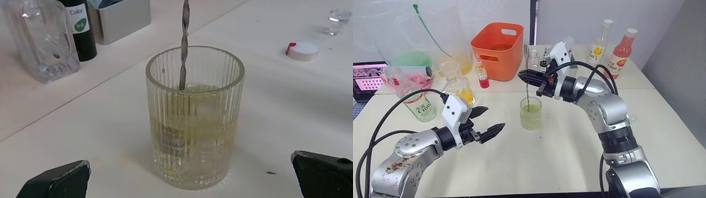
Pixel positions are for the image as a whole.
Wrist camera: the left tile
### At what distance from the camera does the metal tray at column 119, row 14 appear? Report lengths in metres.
Around 0.444 m.

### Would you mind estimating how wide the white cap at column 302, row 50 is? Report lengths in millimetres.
40 mm or so.

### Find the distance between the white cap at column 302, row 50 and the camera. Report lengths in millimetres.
About 391 mm from the camera.

